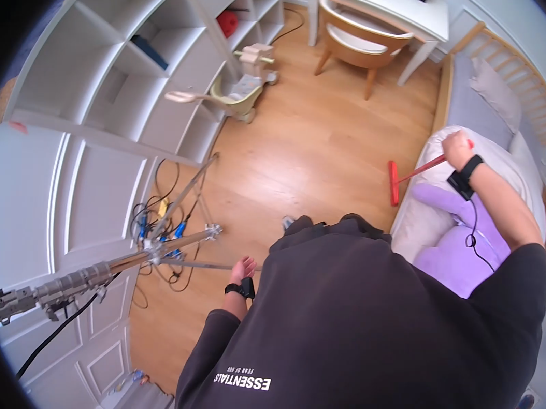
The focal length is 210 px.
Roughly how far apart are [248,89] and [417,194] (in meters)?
1.259

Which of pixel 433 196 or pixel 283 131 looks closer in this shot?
pixel 433 196

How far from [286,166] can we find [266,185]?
0.201 metres

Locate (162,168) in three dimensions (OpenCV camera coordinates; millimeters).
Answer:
(-936, -308, 1587)

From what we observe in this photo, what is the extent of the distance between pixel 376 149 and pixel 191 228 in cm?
153.2

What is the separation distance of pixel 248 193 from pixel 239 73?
908 millimetres

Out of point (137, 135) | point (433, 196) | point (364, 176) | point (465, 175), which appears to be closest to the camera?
point (465, 175)

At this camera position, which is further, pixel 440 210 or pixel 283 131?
pixel 283 131

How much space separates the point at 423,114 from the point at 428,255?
1095 millimetres

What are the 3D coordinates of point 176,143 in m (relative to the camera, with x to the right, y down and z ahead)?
(-0.581, -0.366, 1.123)

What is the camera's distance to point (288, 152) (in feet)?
4.985

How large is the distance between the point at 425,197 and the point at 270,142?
1.131 m

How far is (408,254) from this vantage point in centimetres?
101.1

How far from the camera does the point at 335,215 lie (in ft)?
4.596

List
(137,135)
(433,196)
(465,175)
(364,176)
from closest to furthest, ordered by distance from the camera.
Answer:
(465,175) < (137,135) < (433,196) < (364,176)

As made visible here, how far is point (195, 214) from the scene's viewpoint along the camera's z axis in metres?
1.479

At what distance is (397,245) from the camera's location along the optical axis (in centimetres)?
107.6

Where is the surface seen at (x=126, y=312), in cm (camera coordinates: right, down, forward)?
(-161.4, 111.3, 163.3)

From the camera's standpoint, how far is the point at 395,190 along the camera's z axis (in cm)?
123.1

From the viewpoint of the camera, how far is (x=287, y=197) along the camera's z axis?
1473 millimetres

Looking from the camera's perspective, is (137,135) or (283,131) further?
(283,131)

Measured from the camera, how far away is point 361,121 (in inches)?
57.54

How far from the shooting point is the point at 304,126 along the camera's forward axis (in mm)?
1494
